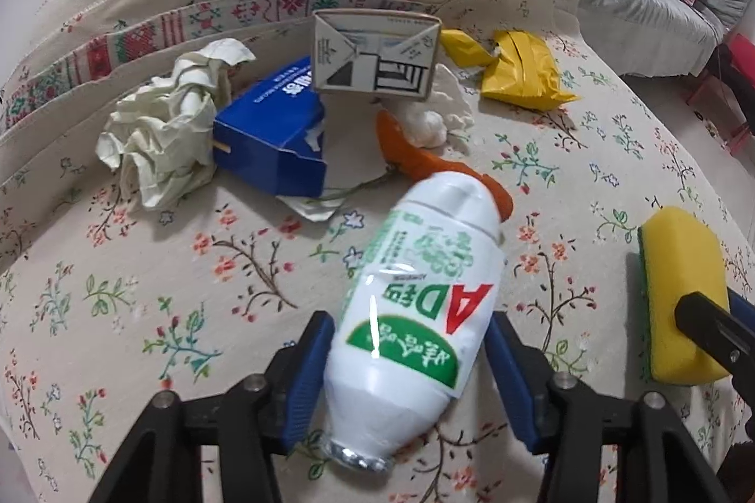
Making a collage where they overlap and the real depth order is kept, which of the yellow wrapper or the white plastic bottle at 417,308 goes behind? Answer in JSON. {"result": "the yellow wrapper"}
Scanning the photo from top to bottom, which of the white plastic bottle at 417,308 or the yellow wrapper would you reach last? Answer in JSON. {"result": "the white plastic bottle"}
